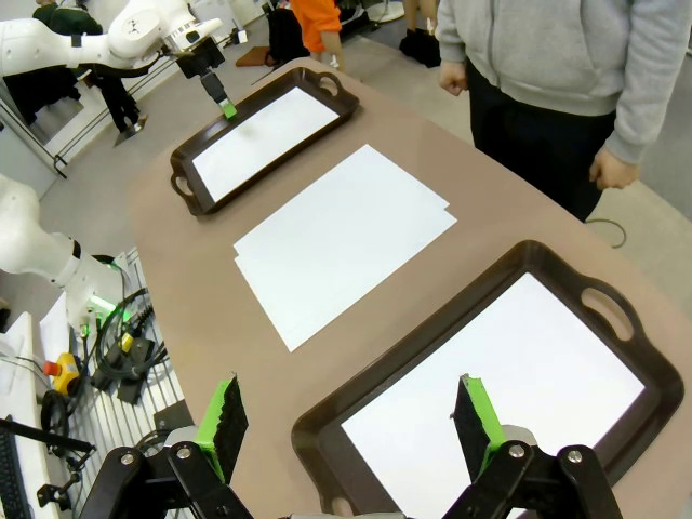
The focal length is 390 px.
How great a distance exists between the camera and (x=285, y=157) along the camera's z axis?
0.70 metres

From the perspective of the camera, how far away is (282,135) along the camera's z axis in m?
0.76

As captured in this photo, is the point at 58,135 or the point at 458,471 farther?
the point at 58,135

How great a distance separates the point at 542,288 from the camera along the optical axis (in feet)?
1.47

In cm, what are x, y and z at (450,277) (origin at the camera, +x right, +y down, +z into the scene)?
(13.5, 0.8, 50.0)

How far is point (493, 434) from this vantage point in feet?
0.32

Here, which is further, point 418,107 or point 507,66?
point 418,107

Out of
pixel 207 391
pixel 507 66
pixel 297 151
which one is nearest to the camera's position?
pixel 207 391

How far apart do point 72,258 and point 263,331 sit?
0.55 metres

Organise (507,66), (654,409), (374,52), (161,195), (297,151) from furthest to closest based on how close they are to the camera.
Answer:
1. (374,52)
2. (161,195)
3. (297,151)
4. (507,66)
5. (654,409)

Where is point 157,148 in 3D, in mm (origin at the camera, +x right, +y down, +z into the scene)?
(-1572, -1012, 2864)

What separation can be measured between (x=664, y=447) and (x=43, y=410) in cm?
125.9

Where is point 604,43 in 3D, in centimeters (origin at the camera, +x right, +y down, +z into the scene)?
(37.9, -33.5, 41.4)

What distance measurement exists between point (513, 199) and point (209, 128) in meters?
0.69

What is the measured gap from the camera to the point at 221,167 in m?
0.78

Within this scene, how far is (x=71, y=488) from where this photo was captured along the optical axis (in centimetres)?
61.1

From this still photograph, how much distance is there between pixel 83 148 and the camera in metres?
3.64

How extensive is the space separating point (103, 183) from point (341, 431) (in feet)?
11.33

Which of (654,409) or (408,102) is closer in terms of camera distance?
(654,409)

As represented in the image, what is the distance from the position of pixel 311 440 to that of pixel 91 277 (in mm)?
697

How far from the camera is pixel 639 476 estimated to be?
300 millimetres

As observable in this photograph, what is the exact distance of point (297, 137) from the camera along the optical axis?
74.2 cm

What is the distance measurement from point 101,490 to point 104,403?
87.6 centimetres
